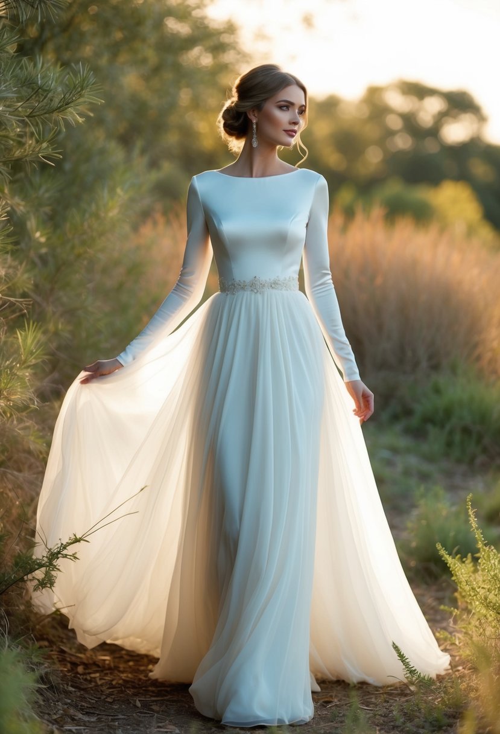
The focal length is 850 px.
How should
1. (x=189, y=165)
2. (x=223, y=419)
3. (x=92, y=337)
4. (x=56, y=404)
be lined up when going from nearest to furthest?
(x=223, y=419)
(x=56, y=404)
(x=92, y=337)
(x=189, y=165)

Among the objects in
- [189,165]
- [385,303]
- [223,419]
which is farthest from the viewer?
[189,165]

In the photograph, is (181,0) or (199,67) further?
(199,67)

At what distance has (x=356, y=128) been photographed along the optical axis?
47969 millimetres

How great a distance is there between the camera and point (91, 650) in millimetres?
3953

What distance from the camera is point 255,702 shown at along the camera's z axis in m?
2.88

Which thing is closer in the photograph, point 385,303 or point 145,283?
point 145,283

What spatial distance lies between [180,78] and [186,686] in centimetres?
749

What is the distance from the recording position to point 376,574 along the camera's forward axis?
11.4 feet

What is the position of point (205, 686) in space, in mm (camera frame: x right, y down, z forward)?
(-155, 1127, 2982)

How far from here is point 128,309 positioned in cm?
577

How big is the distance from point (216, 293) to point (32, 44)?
2857 millimetres

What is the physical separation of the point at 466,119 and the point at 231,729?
54591 millimetres

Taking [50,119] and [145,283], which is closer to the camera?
[50,119]

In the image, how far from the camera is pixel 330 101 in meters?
52.0

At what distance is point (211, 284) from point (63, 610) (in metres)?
5.53

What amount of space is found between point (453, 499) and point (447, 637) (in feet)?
8.72

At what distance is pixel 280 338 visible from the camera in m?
3.24

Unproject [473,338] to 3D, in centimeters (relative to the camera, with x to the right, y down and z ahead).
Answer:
(221, -28, 838)

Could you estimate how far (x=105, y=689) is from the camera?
11.3 feet

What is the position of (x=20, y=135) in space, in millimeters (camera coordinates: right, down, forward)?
(-1081, -1088, 3975)

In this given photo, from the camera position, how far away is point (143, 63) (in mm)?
7727

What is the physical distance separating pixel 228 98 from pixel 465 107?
174 feet
